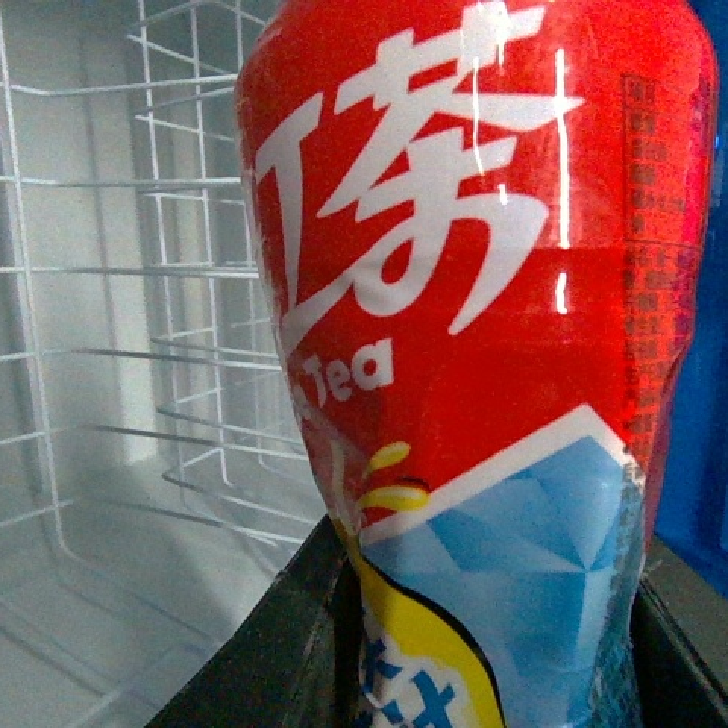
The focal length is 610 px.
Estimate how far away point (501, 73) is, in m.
0.061
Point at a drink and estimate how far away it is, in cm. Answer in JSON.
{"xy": [476, 175], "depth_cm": 6.1}
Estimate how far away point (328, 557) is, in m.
0.077
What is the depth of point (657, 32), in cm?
6.3
